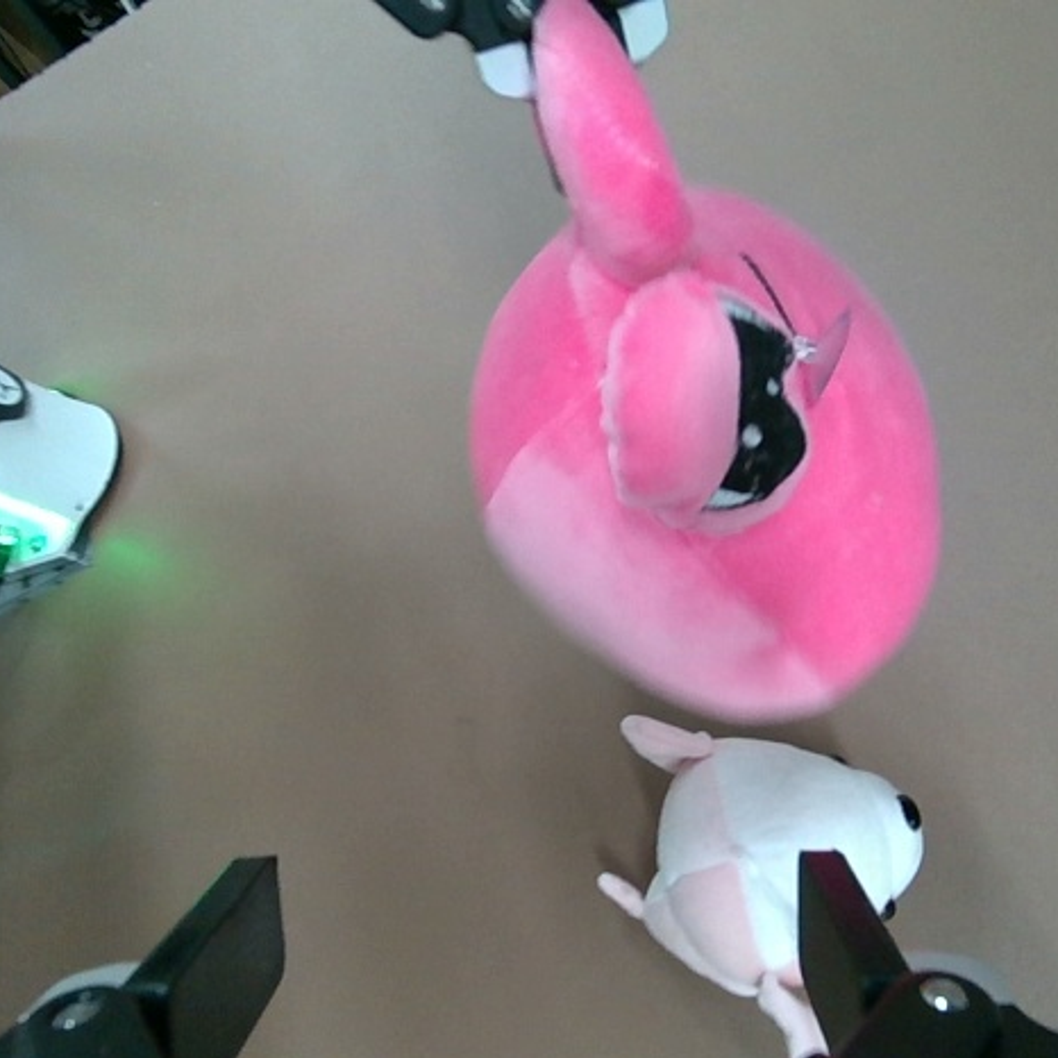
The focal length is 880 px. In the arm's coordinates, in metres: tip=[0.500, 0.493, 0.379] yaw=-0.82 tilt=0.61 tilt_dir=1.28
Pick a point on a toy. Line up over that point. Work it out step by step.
Toy: pixel (752, 804)
Where the gripper would land: (748, 888)
Gap right in the picture ~ 0.004 m
Gap up in the picture ~ 0.032 m
Picture right, in the arm's axes = (cos(yaw), sin(yaw)) = (cos(-0.82), sin(-0.82)) = (0.682, -0.731)
Picture up, in the arm's axes = (-sin(yaw), cos(yaw)) = (0.731, 0.682)
Move = gap right * picture right + gap up * picture up = 0.004 * (0.682, -0.731) + 0.032 * (0.731, 0.682) = (0.026, 0.019) m
New position = tip + move = (0.500, 0.493) + (0.026, 0.019) = (0.526, 0.512) m
Length of the move = sqrt(0.026**2 + 0.019**2) = 0.032 m
Lined up before the move (within 0.02 m)? 0.032 >= 0.02, so no
